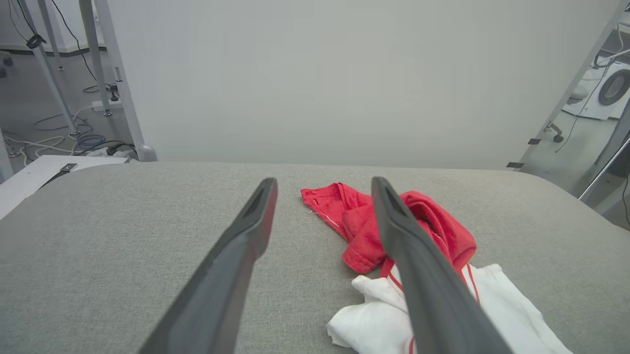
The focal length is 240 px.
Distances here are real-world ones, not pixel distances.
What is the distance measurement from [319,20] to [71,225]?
56.1 centimetres

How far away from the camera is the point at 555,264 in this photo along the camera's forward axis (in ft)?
1.089

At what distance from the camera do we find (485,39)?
56.0cm

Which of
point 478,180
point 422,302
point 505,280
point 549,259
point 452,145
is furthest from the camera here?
point 452,145

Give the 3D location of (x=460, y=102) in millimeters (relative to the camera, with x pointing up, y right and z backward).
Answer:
(183, 405, -651)

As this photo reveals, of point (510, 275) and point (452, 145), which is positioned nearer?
point (510, 275)

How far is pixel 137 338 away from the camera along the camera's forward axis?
204 mm

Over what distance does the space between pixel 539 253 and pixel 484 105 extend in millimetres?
460

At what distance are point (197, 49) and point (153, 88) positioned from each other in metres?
0.155

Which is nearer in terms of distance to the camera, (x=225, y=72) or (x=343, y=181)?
(x=343, y=181)

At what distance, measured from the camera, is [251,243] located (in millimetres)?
74

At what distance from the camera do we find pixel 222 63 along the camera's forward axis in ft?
1.831

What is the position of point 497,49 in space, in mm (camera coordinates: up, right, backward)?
(296, 454, -574)

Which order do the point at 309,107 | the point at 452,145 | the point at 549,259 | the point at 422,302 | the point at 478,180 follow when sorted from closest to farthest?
the point at 422,302, the point at 549,259, the point at 478,180, the point at 309,107, the point at 452,145

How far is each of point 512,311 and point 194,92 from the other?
0.715m

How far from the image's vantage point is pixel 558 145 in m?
1.919

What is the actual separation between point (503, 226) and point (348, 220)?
0.280 meters

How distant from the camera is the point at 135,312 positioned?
0.220m

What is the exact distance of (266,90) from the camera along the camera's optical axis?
60.2cm

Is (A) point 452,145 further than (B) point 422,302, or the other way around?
(A) point 452,145

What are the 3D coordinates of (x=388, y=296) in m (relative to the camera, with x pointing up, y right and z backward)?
(-0.122, 0.071, -0.225)

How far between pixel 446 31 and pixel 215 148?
66.1 centimetres

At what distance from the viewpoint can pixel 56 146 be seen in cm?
101.4
